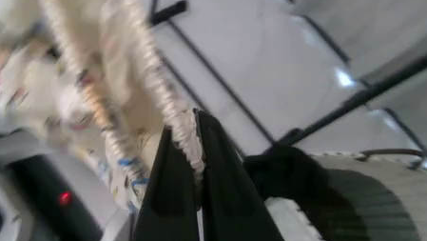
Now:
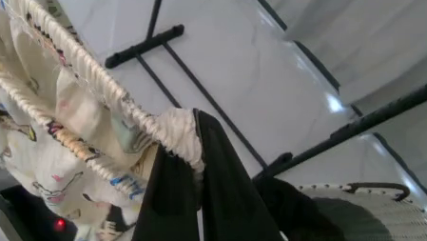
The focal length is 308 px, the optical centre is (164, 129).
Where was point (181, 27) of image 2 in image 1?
[185, 2]
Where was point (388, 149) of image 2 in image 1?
[400, 124]
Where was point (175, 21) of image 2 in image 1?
out of view
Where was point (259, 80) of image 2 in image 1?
[266, 56]
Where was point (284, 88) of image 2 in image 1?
[293, 63]
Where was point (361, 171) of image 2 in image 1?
[372, 147]
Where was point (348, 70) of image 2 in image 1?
[359, 44]
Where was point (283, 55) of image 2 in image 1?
[291, 30]
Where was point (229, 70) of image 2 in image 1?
[236, 45]
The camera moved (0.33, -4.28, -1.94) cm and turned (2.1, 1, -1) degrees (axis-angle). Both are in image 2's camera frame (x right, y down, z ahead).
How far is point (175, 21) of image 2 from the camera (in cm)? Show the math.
In image 1: out of view, so can't triangulate
Depth by eye: about 142.3 cm
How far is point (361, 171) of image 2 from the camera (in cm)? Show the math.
In image 1: (372, 147)
Lens distortion: small
Corrected for the turn = (372, 147) rotated by (-2.1, -1, 1) degrees = (364, 162)
Shift in y = 162 - 171 = -9 px, too small to triangulate
Depth by eye: about 132.1 cm
